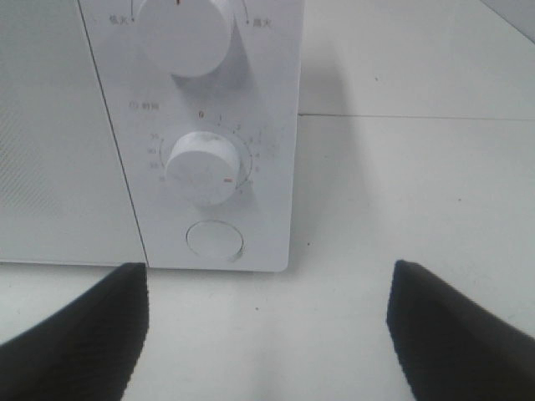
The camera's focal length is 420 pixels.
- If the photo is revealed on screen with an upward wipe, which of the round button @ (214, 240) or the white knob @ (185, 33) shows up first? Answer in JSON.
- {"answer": "the round button"}
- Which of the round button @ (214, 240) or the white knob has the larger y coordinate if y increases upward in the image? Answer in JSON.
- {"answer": "the white knob"}
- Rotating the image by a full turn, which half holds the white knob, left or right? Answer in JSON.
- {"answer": "left"}
